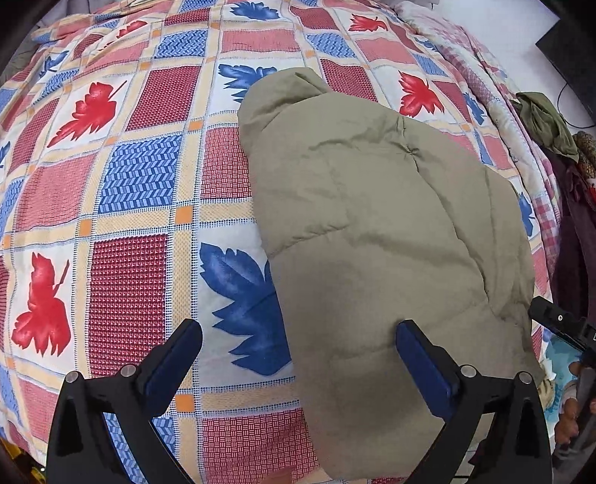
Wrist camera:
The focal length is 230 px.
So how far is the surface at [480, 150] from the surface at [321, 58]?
about 13.7 inches
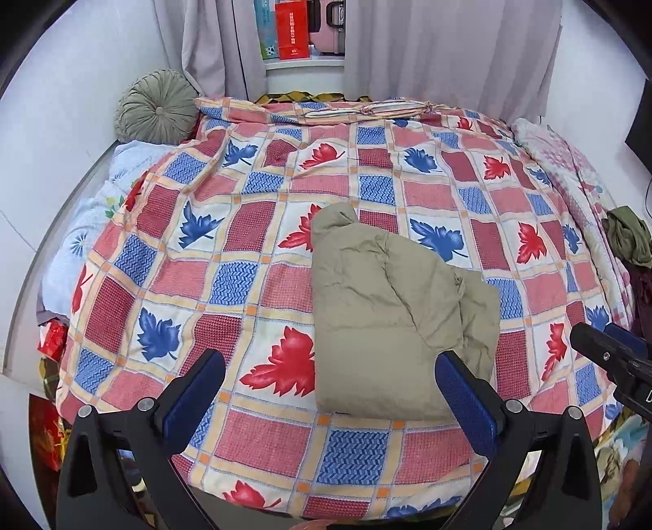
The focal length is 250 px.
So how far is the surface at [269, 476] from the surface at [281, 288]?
about 13.8 inches
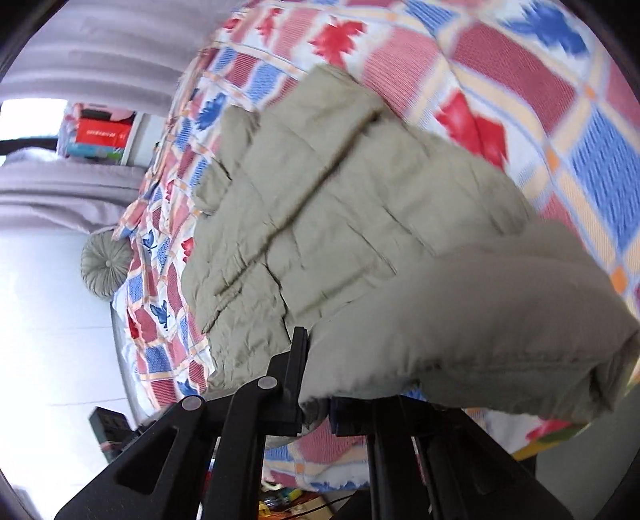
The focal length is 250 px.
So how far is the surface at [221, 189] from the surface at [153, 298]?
about 23.5 inches
